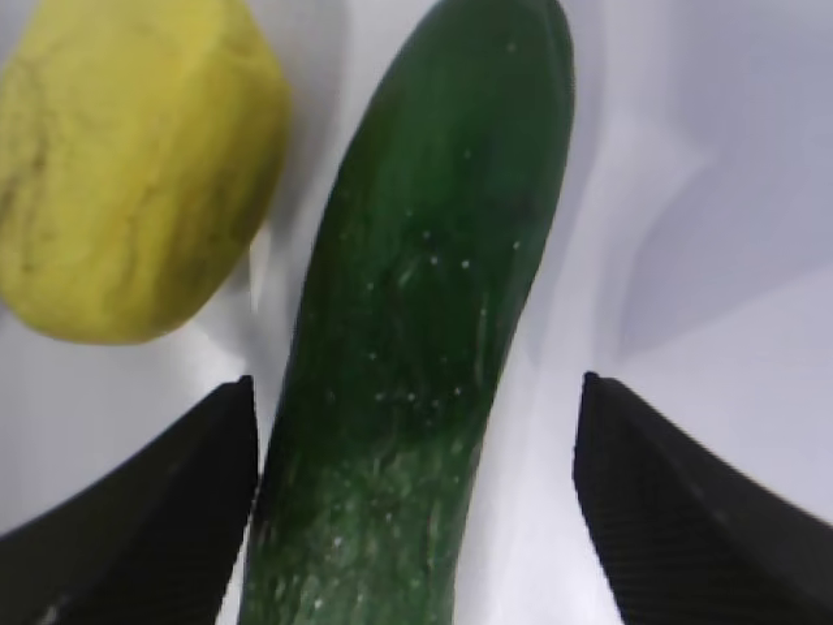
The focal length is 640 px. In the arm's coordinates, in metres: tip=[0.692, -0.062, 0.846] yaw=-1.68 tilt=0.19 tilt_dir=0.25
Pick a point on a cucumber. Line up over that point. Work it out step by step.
Cucumber: pixel (430, 298)
Going straight down, the gripper lands at: (413, 423)
Error right in the picture ≈ 0.003 m
Error up in the picture ≈ 0.027 m
Picture right, in the arm's axes = (cos(yaw), sin(yaw)) = (cos(-1.68), sin(-1.68)) = (-0.109, -0.994)
Picture up, in the arm's axes = (-sin(yaw), cos(yaw)) = (0.994, -0.109)
Move = error right · picture right + error up · picture up = 0.003 · (-0.109, -0.994) + 0.027 · (0.994, -0.109) = (0.027, -0.006) m
New position = tip + move = (0.692, -0.062) + (0.027, -0.006) = (0.719, -0.068) m
Length of the move = √(0.027² + (-0.006)²) = 0.028 m
Lined up already (within 0.02 m)? 0.028 ≥ 0.02, so no
